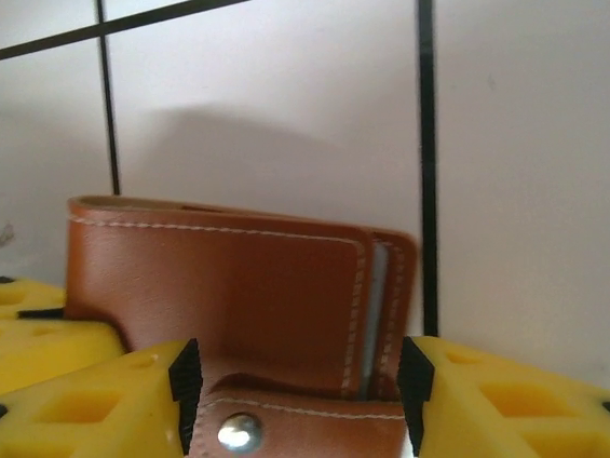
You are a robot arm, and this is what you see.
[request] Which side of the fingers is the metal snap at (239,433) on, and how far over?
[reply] Left by 0.6 in
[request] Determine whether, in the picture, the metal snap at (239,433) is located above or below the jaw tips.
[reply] Below
